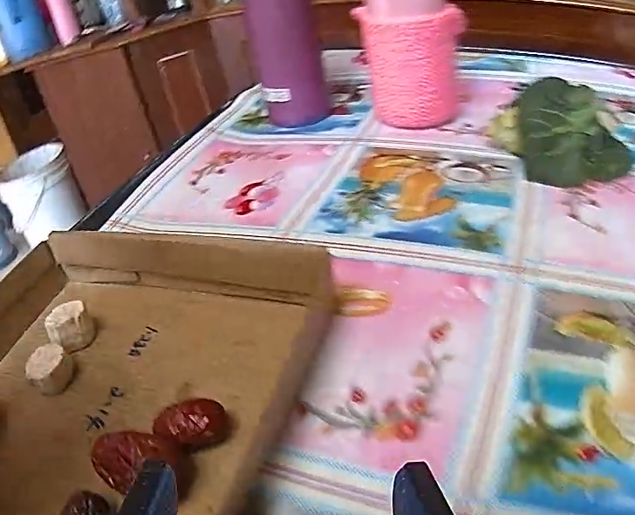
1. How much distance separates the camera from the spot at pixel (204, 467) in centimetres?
Approx. 20.7 cm
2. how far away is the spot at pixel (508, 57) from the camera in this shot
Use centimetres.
Approx. 53.2 cm
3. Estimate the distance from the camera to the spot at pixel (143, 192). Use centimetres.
Approx. 41.9 cm
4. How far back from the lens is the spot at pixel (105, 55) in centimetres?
Approx. 135.3 cm
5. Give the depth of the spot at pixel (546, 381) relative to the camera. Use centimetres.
Approx. 22.0 cm
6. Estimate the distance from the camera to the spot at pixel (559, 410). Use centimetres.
Approx. 20.7 cm
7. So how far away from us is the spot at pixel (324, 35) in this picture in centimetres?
Approx. 129.1 cm
